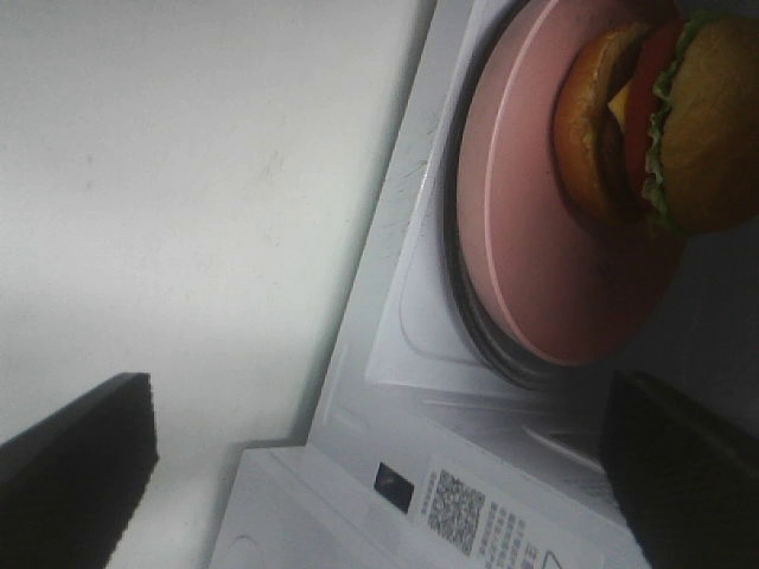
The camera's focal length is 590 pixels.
Work out where to send the fingers, relative to themselves, to reach the burger at [664, 119].

right 13.1 cm, then up 3.7 cm, then forward 16.9 cm

how far sideways is the plate at [546, 237] from the tool tip

right 9.7 cm

